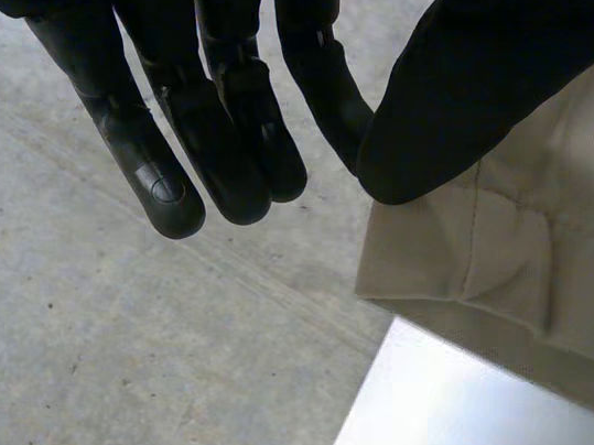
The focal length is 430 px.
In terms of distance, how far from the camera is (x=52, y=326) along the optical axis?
0.423m

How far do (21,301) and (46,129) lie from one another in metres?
0.194

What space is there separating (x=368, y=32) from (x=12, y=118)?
0.465 m

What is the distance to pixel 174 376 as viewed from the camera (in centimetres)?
43.0

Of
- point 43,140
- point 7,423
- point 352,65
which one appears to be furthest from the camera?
point 352,65

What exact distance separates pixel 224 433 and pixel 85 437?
0.130m

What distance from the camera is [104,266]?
1.476ft

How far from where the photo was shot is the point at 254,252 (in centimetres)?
48.5

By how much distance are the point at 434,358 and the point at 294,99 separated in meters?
0.359

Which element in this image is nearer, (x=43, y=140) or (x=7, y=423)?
(x=7, y=423)

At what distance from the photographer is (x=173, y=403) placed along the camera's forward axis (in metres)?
0.423

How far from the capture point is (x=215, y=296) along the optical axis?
462 mm

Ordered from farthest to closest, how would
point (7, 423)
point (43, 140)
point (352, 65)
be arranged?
point (352, 65) → point (43, 140) → point (7, 423)

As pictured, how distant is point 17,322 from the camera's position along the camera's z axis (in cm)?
41.8

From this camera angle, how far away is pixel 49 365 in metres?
0.412

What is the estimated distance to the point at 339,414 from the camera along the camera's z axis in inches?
17.65

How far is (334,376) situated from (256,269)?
14.2 cm

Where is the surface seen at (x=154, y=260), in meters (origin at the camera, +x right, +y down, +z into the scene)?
(-0.153, 0.041, 0.461)

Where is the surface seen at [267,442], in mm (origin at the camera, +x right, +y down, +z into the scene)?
(-30, 220, 428)

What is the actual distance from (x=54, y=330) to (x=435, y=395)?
360 mm

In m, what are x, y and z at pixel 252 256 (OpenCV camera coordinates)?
(-0.049, 0.038, 0.483)

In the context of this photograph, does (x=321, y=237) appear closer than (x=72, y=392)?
No
